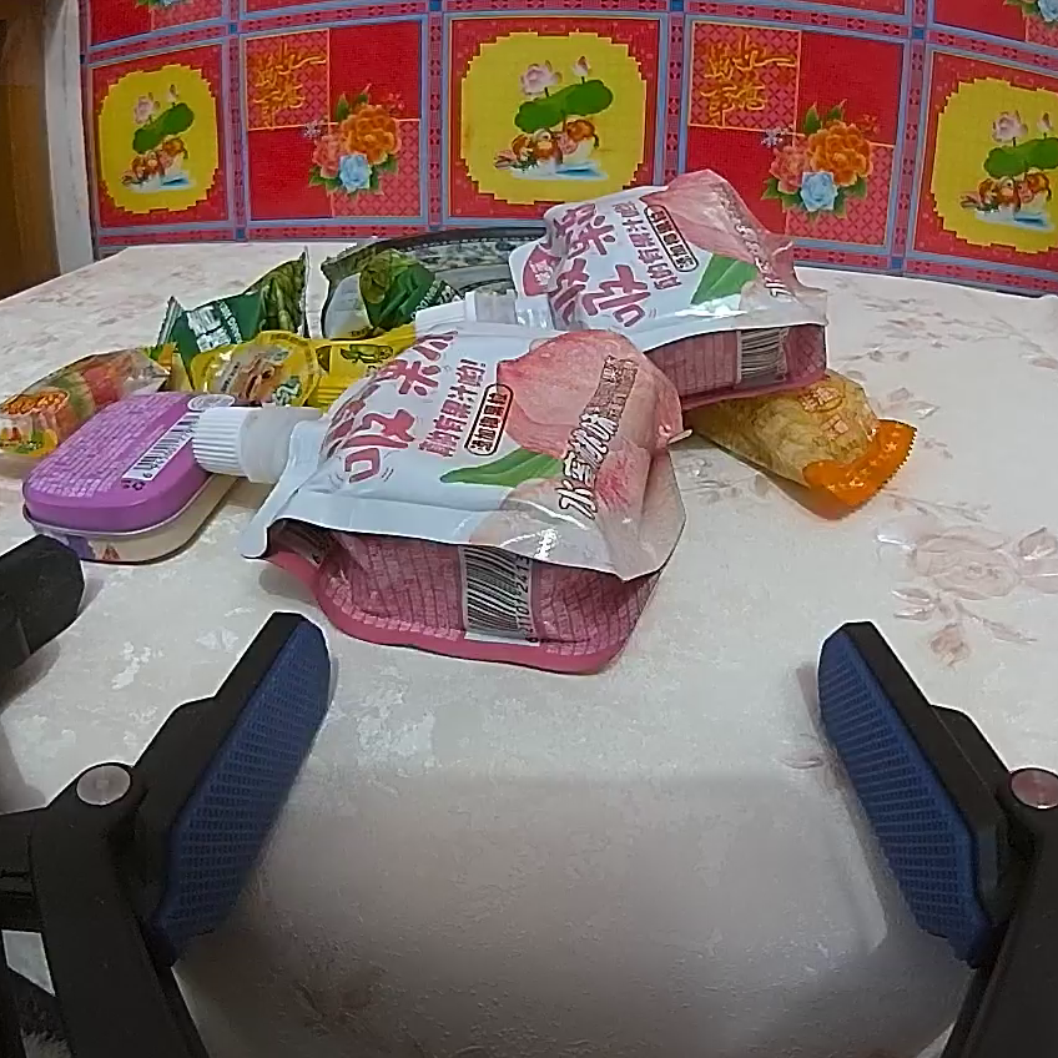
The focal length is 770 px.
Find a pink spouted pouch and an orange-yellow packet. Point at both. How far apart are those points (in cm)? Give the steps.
Pink spouted pouch: at (678, 268), depth ≈ 18.0 cm
Orange-yellow packet: at (824, 438), depth ≈ 18.4 cm
Difference across the image ≈ 5.5 cm
Depth difference = 18.4 - 18.0 = 0.4 cm
Straight-line distance = sqrt(difference across the image^2 + depth difference^2) = sqrt(5.5^2 + 0.4^2) = 5.5 cm
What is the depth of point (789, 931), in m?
0.080
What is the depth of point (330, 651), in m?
0.128
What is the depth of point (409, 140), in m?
0.459
